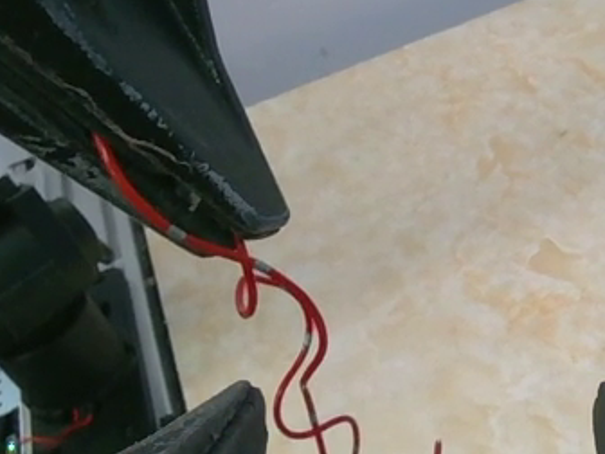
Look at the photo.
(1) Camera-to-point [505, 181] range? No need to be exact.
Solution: 55 cm
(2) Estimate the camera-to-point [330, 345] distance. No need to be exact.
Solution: 49 cm
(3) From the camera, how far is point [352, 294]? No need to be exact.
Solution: 51 cm
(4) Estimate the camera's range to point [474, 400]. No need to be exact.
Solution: 42 cm
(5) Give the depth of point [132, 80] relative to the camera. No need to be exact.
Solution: 11 cm
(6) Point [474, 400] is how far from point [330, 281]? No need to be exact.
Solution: 14 cm
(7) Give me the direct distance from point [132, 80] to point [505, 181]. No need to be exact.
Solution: 47 cm
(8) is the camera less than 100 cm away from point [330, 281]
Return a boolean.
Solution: True
